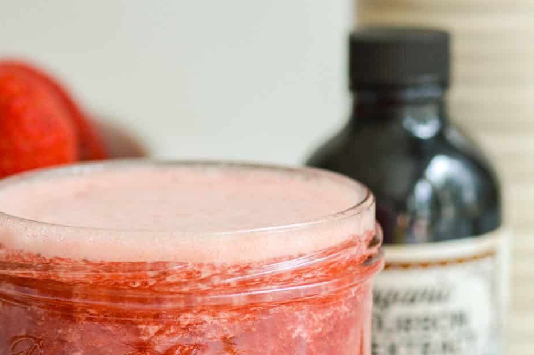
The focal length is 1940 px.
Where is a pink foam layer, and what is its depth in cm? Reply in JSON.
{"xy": [175, 211], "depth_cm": 37.4}
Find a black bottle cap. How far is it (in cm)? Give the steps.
Location: (399, 56)
Edge pixels: (349, 56), (449, 56)
Size in pixels = 449 - 349 = 100 px
Actual size: about 2.2 cm
Distance = focal length * actual size / size in pixels = 1940 * 2.2 / 100 = 42.7 cm
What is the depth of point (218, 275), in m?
0.35
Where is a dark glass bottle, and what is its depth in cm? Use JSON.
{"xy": [423, 274], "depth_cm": 43.0}
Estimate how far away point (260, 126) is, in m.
0.63
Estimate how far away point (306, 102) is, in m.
0.63
